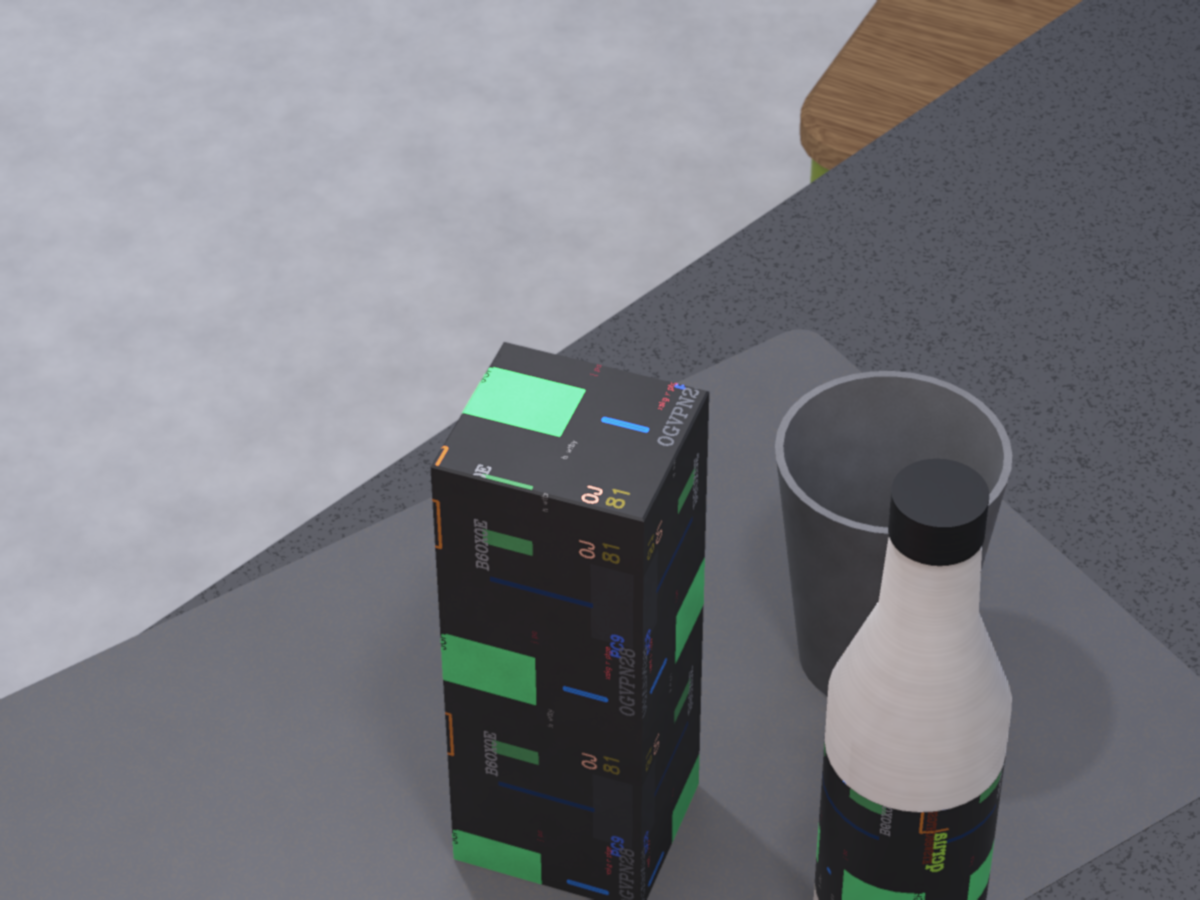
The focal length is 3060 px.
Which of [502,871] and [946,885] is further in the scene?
[502,871]

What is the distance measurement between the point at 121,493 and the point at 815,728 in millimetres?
1297

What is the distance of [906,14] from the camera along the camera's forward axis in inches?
81.01

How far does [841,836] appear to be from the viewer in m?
1.024

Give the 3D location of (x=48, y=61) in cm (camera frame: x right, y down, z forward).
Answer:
(-50.3, -35.4, 279.3)

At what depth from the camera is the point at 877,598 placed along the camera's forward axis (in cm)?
112.5

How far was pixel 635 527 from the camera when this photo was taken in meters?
0.974

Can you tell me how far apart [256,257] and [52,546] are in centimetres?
36.5

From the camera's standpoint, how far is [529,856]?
111.0 centimetres

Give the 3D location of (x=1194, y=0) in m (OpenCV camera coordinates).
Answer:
(0.295, -0.223, 1.519)

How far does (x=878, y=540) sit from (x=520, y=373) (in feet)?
0.523

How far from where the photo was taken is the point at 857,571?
111.6 centimetres

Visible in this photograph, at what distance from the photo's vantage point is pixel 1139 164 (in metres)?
1.424

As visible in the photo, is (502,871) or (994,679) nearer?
(994,679)

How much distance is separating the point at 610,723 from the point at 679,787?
8.7 cm

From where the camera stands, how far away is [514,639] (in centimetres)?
103.2

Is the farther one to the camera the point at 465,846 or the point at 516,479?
the point at 465,846
